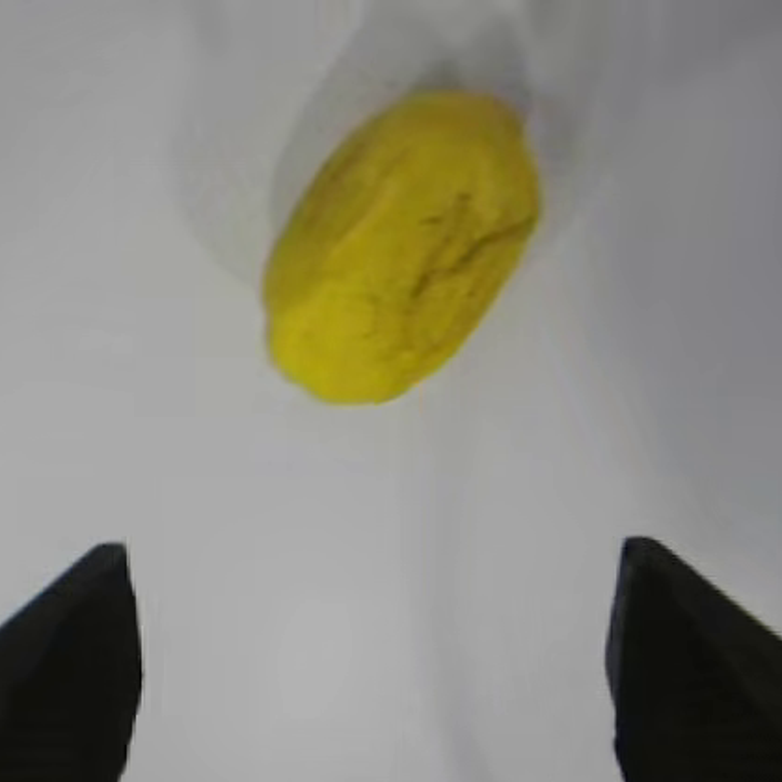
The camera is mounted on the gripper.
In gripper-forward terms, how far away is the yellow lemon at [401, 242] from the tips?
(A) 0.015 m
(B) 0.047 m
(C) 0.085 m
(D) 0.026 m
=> (C) 0.085 m
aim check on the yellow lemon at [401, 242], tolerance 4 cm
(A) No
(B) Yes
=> (B) Yes
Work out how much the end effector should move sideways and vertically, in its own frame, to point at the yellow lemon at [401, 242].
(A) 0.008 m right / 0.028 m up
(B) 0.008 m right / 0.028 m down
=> (A) 0.008 m right / 0.028 m up
